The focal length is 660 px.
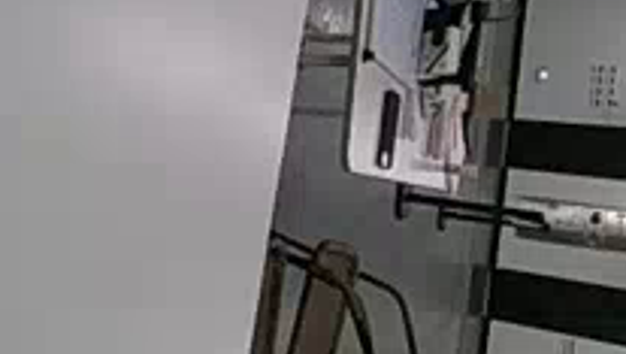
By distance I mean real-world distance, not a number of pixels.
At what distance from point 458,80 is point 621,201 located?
341.80 inches

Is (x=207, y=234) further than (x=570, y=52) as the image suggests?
No

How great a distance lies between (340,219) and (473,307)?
655.6 centimetres

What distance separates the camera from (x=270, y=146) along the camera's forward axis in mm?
593

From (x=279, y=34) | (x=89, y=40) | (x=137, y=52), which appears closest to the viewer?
(x=89, y=40)

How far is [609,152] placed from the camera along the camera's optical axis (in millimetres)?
9356

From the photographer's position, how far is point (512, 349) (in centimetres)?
974.9

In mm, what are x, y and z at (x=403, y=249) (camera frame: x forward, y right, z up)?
(5002, 648, -529)

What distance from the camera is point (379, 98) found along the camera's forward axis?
1279 mm

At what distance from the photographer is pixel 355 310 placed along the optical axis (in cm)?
163.3

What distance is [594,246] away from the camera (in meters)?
9.47

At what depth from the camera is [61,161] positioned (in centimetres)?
34.4

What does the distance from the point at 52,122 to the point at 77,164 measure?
31 mm

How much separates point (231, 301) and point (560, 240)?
31.854 feet

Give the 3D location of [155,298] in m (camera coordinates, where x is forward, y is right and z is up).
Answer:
(0.447, -0.109, -0.083)

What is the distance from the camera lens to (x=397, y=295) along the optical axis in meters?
2.20

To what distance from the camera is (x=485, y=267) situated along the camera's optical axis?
9489 mm

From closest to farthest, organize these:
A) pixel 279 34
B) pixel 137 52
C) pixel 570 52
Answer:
pixel 137 52 < pixel 279 34 < pixel 570 52

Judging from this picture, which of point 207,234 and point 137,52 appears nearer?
point 137,52

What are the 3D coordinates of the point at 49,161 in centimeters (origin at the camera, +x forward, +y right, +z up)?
(33.6, -14.0, 0.8)

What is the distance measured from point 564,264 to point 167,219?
32.389 feet

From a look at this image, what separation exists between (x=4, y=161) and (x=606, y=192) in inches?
391.75

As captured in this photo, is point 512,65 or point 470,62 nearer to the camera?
point 470,62
